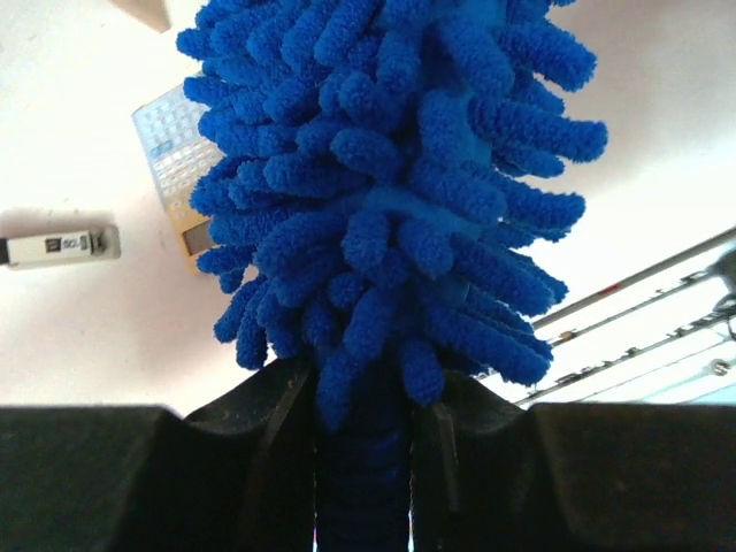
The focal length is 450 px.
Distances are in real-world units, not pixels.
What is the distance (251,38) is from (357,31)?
0.080 feet

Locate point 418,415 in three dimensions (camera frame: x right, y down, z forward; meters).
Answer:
(0.011, 0.030, 0.097)

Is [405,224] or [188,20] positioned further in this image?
[188,20]

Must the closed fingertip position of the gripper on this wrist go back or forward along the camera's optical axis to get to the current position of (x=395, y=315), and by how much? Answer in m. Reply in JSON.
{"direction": "back", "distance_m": 0.052}

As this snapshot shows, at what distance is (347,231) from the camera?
9.3cm

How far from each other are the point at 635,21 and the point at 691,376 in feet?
0.815

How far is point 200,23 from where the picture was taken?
0.108m

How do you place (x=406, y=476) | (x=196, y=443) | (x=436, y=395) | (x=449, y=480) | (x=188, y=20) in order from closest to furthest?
(x=196, y=443) → (x=449, y=480) → (x=436, y=395) → (x=406, y=476) → (x=188, y=20)

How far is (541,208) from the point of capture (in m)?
0.093

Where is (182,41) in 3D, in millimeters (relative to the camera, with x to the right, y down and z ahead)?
(-45, -56, 108)

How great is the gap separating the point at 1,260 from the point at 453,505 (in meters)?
0.507

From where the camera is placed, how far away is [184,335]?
428mm

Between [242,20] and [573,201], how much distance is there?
0.083 m

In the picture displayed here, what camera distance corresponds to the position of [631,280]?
31.9 centimetres

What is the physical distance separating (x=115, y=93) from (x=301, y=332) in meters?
0.439

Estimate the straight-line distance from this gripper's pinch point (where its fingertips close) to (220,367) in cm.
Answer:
31.0

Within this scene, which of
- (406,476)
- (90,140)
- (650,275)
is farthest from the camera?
(90,140)

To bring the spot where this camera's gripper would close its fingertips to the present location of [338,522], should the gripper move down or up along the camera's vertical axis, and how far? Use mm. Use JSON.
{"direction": "down", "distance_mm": 40}

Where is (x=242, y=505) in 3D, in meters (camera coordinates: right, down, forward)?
(-0.016, 0.029, 0.056)

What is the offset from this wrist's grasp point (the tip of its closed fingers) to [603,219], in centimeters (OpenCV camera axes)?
(17.0, -5.8, 17.2)

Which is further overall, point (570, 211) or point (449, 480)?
point (570, 211)

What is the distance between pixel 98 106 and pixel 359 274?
1.507 ft

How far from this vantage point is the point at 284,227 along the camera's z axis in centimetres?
9.5

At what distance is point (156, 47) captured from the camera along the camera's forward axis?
1.358ft

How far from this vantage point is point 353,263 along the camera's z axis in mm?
91

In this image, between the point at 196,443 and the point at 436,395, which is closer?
the point at 196,443

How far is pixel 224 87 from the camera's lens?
11.1 cm
